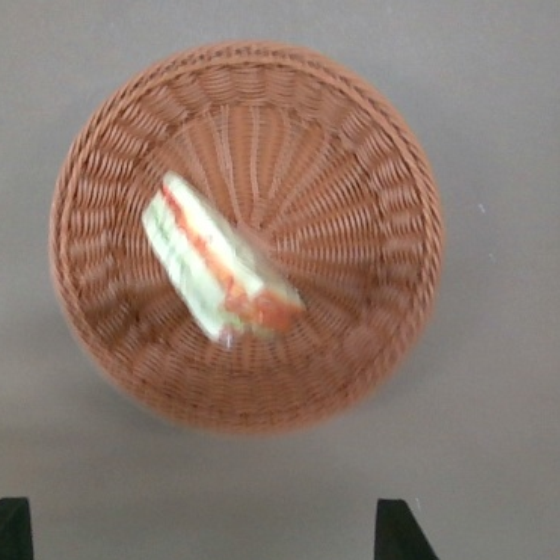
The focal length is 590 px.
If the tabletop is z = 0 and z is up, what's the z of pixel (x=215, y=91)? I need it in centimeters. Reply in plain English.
It's 2.7 centimeters up.
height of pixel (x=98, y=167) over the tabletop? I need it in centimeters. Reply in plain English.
Its height is 4.1 centimeters.
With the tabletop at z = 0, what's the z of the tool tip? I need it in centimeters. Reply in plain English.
The drop is 34.4 centimeters.
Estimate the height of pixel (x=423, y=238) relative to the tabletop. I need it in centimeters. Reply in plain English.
It's 5.3 centimeters up.
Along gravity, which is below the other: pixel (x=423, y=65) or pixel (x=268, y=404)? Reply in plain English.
Pixel (x=423, y=65) is lower.
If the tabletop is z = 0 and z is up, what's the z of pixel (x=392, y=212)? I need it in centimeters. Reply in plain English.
Its height is 2.6 centimeters.
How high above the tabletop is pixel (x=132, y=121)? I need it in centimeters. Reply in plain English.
It's 3.9 centimeters up.
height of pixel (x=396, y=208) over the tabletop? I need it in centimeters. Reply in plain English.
Its height is 3.0 centimeters.
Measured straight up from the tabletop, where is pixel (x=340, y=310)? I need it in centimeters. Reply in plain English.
Its height is 1.6 centimeters.
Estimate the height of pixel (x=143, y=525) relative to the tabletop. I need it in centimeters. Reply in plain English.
It's 0.0 centimeters up.
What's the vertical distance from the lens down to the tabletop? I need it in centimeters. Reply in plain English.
It's 49.0 centimeters up.
